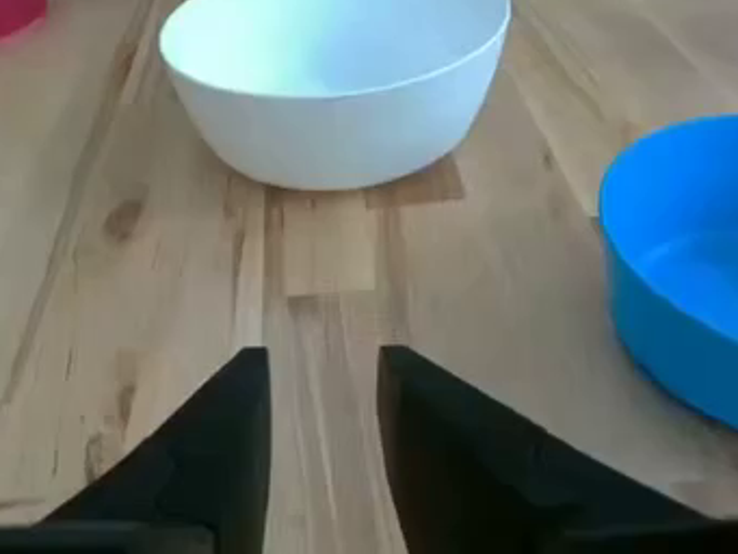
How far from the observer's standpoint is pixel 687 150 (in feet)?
0.885

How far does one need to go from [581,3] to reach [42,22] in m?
0.386

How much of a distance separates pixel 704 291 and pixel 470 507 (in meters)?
0.225

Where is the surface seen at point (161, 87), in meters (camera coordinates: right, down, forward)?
(-0.127, -0.116, 0.412)

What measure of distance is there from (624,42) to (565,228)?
17.8 cm

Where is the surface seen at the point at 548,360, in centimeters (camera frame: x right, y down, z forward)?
(5.9, 2.8, 25.2)

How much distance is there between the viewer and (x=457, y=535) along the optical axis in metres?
0.078

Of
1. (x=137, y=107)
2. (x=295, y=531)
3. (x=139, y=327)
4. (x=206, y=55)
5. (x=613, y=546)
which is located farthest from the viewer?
(x=137, y=107)

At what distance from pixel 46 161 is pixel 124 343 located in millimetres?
155

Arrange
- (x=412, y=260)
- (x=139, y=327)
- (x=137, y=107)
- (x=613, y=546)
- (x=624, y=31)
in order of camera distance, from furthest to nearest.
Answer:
1. (x=624, y=31)
2. (x=137, y=107)
3. (x=412, y=260)
4. (x=139, y=327)
5. (x=613, y=546)

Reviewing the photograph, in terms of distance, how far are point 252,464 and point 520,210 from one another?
253 millimetres

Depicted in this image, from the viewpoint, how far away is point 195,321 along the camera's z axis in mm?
268

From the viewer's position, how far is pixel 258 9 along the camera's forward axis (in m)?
0.375

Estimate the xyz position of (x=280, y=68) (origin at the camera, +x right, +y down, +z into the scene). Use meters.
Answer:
(-0.050, -0.117, 0.388)

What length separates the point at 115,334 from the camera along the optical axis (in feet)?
0.862

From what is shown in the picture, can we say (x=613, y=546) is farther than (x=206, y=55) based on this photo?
No

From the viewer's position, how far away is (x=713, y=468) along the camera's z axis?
221 millimetres

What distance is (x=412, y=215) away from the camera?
0.312m

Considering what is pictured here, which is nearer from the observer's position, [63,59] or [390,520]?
[390,520]

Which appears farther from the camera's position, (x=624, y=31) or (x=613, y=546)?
(x=624, y=31)

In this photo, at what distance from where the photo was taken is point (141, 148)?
36.3cm

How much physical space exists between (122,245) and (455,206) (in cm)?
14.8

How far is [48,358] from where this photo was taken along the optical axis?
0.254 meters
